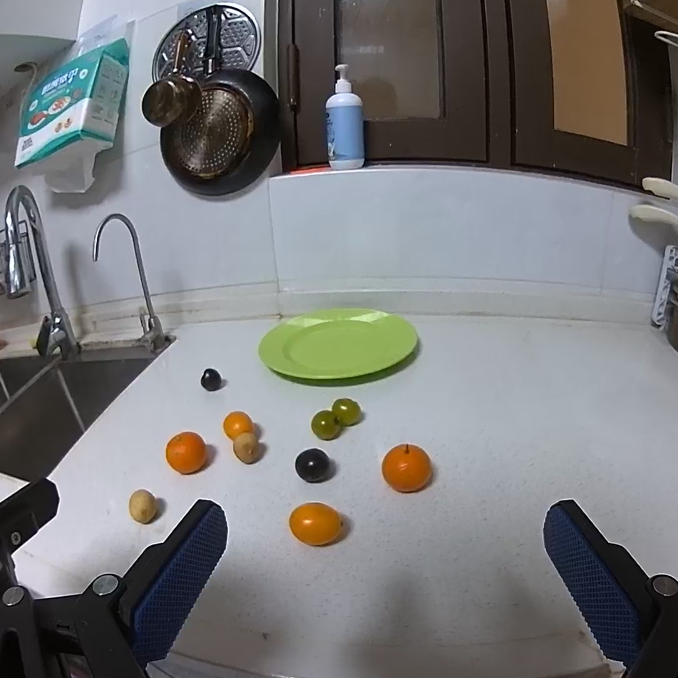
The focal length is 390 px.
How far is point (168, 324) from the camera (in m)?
0.67
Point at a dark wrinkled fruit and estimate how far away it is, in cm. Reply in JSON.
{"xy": [312, 464], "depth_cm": 31.3}
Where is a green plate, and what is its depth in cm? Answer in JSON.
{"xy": [347, 342], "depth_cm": 55.2}
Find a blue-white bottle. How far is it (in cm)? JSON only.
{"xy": [343, 111], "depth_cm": 49.0}
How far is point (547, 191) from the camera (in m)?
0.54
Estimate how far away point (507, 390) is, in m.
0.44
